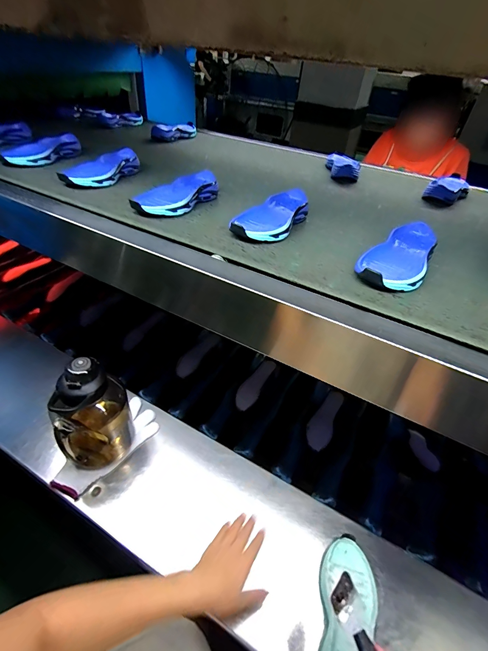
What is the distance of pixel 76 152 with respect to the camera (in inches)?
30.78

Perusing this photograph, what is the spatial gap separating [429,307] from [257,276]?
0.22m

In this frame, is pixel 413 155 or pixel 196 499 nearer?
pixel 196 499

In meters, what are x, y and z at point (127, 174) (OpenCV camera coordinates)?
(-0.249, -0.325, 0.681)

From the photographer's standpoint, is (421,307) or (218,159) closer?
(421,307)

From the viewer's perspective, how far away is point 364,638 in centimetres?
35.4

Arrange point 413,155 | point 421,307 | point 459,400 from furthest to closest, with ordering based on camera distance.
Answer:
point 413,155, point 459,400, point 421,307

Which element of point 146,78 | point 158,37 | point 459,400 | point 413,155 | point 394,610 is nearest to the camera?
point 158,37

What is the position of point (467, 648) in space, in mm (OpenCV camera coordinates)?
(335, 482, 474)

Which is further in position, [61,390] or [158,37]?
[61,390]

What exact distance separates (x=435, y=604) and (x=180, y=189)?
833 mm

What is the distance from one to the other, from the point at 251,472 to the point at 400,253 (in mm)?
485

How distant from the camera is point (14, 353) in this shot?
891 millimetres

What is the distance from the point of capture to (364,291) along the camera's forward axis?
413mm

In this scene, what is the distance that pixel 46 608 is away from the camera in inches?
12.67

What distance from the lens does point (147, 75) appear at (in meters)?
1.21

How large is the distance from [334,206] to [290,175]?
21.3cm

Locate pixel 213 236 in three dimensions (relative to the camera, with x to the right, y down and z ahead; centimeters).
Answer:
(-4.9, -14.3, 50.9)

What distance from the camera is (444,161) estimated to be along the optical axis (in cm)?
126.9

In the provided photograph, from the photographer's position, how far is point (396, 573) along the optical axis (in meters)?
0.53

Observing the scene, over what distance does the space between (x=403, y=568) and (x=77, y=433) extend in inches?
24.73

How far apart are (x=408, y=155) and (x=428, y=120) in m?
0.13

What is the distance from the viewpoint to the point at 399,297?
40.7 cm
